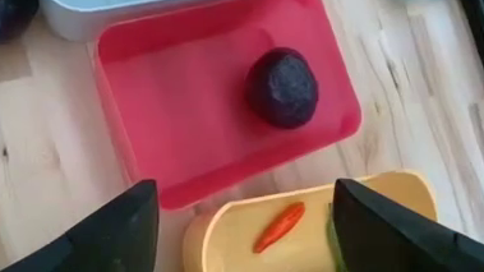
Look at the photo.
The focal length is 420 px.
<question>pointing at the small red chili: required horizontal and vertical move</question>
<answer>Right by 5.0 centimeters, down by 14.4 centimeters.</answer>
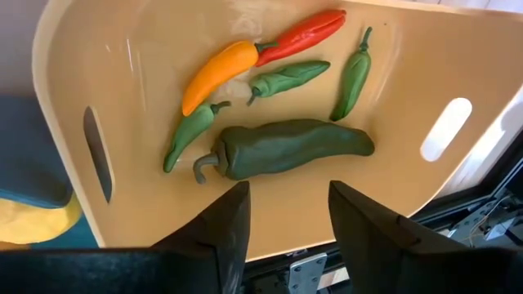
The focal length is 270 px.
<question>pointing at the yellow basket at pixel (409, 205): required horizontal and vertical move</question>
<answer>Right by 9.4 centimeters, down by 5.1 centimeters.</answer>
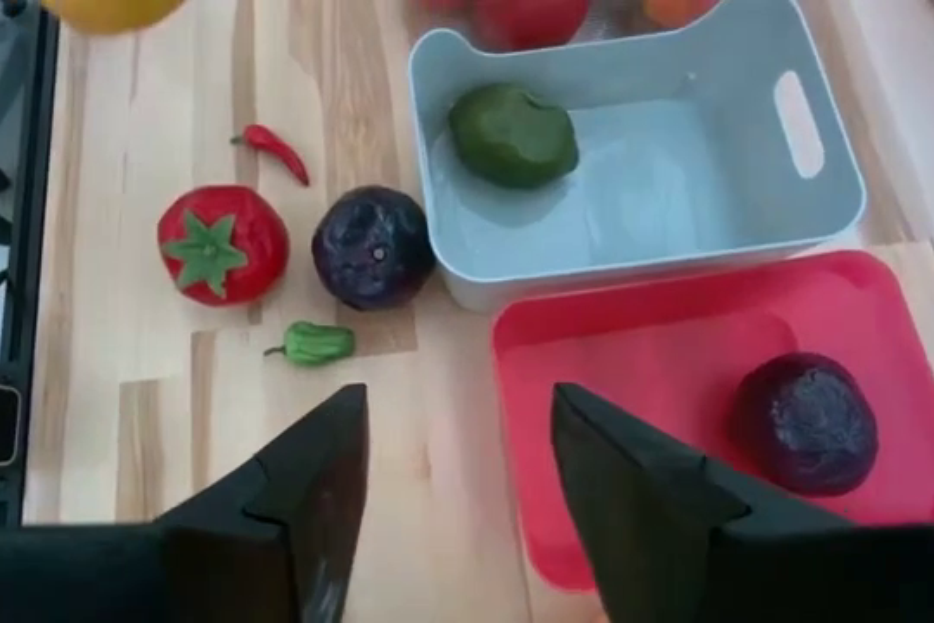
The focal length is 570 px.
<question>pointing at the red chili: required horizontal and vertical move</question>
<answer>Left by 9.5 centimeters, up by 2.7 centimeters.</answer>
